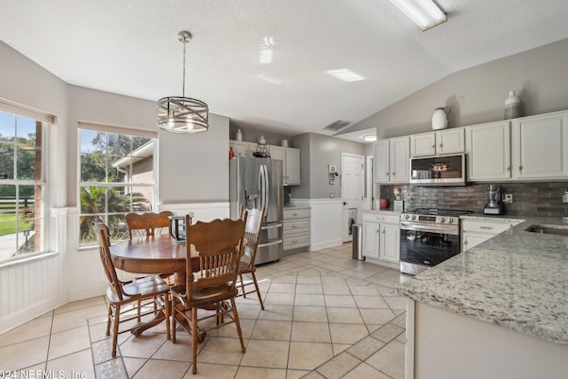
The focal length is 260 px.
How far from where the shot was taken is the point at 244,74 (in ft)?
10.5

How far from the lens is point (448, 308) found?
70cm

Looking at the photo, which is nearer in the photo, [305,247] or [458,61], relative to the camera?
[458,61]

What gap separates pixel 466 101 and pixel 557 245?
3.07 metres

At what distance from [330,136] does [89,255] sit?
4.73 meters

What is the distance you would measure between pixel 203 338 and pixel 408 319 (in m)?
1.96

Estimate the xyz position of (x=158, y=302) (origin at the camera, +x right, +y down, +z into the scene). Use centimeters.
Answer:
(-124, 112, 255)

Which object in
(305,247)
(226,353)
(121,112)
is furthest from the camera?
(305,247)

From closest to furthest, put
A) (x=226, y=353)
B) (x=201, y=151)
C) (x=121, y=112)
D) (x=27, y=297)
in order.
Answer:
(x=226, y=353) < (x=27, y=297) < (x=121, y=112) < (x=201, y=151)

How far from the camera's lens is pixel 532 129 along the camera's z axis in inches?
119

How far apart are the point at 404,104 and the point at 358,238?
2.44 metres

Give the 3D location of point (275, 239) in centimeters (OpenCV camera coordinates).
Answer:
(-16, 88, 448)

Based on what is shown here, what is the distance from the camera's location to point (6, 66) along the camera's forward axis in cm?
234

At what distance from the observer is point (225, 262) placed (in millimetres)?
2023

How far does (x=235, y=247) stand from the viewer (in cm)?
201

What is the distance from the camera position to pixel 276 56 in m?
2.94

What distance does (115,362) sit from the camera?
1.89 m

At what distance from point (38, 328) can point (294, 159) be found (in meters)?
4.41

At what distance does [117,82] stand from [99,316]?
2592 mm

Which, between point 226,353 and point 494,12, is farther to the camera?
point 494,12

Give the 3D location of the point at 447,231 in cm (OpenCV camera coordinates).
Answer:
(214, 55, 337)

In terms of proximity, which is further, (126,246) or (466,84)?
(466,84)

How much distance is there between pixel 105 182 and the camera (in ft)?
10.8
